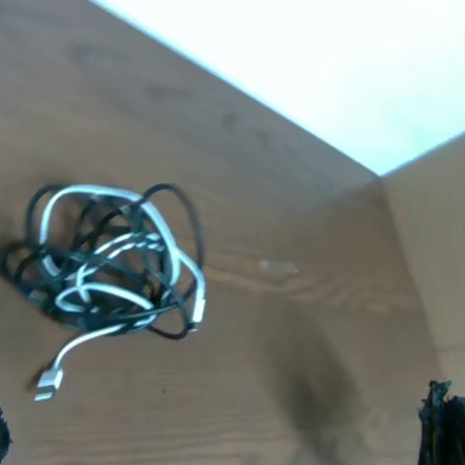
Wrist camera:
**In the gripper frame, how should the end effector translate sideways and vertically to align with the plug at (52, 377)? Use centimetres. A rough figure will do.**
It's 12 centimetres to the left and 16 centimetres down in the gripper's frame.

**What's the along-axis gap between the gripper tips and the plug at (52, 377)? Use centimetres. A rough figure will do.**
Approx. 20 centimetres.

